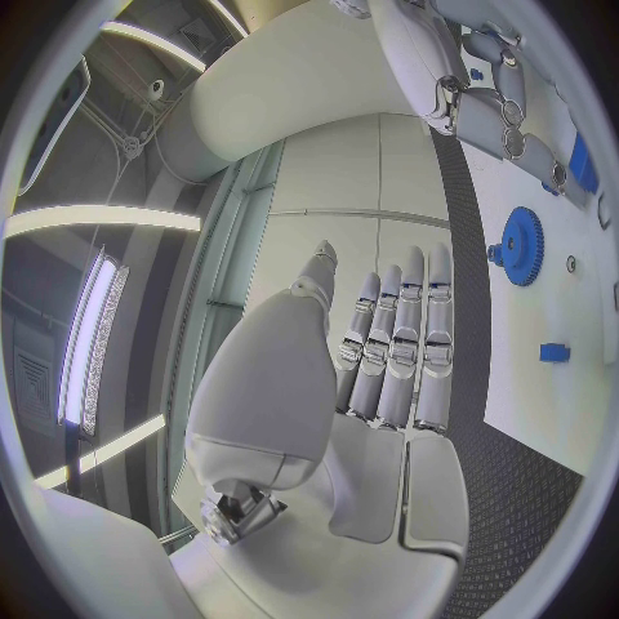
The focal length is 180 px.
### Please report the distance between the lens and the surface at x=164, y=352. Round it. Tell me briefly.
Looking through the camera, the surface at x=164, y=352 is about 4 feet away.

### Please report the distance between the lens and the surface at x=342, y=152. Round it. Tell me briefly.
Looking through the camera, the surface at x=342, y=152 is about 4 feet away.

### Please report the distance between the lens and the surface at x=341, y=209. Round it. Tell me briefly.
Looking through the camera, the surface at x=341, y=209 is about 4 feet away.

### Please report the distance between the lens and the surface at x=173, y=377. Round it. Tell me briefly.
Looking through the camera, the surface at x=173, y=377 is about 5 feet away.

### Please report the distance between the lens and the surface at x=392, y=163. Round it. Tell me briefly.
Looking through the camera, the surface at x=392, y=163 is about 3 feet away.

